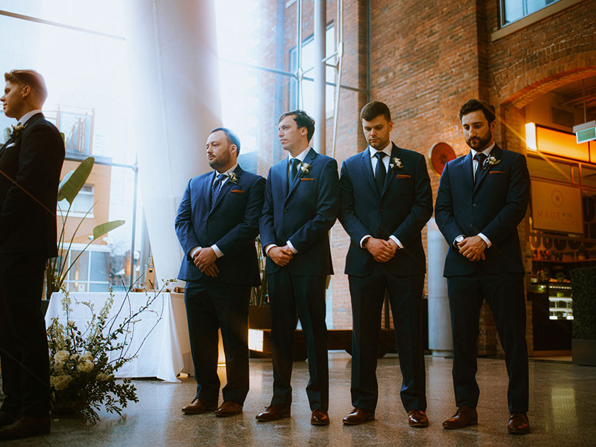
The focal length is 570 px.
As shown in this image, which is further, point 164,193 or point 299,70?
point 299,70

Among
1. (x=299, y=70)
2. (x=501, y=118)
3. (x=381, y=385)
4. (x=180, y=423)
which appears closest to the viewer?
(x=180, y=423)

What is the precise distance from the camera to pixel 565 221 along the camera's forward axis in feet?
33.2

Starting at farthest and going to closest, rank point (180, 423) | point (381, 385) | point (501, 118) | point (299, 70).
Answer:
1. point (299, 70)
2. point (501, 118)
3. point (381, 385)
4. point (180, 423)

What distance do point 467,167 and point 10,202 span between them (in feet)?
7.43

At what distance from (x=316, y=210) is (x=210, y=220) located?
0.63 m

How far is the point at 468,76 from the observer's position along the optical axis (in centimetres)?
876

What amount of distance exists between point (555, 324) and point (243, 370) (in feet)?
25.7

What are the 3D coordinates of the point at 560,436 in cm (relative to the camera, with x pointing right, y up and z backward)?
(118, -96, -256)

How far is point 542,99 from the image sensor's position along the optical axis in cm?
987

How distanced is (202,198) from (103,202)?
618 centimetres

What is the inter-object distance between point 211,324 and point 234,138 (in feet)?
3.62

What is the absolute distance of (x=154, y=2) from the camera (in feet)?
15.5

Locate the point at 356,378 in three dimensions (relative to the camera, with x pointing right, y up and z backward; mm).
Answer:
(301, -794, -2926)

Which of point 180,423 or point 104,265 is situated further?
point 104,265

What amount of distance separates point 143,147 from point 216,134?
1722 millimetres

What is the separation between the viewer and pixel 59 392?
121 inches

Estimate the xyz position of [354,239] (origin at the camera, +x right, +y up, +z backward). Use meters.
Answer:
(0.30, -0.08, -3.02)

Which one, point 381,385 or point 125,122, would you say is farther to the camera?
point 125,122

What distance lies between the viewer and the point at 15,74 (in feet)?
9.22

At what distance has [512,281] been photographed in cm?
280

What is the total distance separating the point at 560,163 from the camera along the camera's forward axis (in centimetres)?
1045

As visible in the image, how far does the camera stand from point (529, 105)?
9561mm
